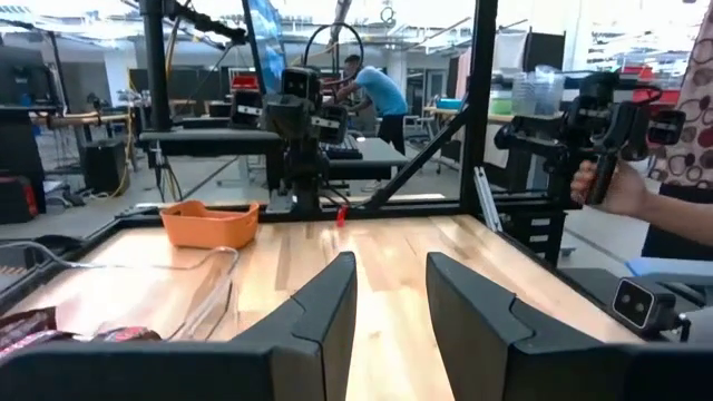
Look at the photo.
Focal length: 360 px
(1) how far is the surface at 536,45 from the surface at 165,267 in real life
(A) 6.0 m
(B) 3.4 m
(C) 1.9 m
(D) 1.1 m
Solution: B
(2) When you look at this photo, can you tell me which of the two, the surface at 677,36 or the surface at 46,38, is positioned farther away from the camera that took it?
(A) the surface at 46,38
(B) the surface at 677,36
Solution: A
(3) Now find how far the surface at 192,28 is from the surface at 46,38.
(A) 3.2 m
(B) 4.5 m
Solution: B
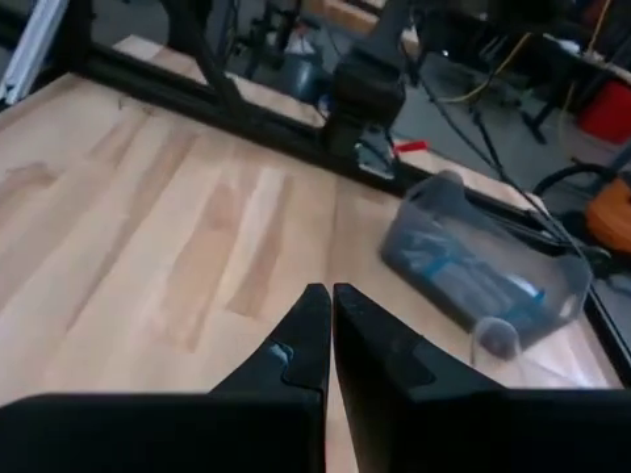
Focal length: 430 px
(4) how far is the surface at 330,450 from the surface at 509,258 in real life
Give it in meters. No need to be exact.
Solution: 0.3 m
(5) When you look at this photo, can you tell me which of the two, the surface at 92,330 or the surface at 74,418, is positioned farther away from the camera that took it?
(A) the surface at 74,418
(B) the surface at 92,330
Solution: B
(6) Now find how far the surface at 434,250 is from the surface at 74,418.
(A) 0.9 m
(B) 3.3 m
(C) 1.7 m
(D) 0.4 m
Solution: D
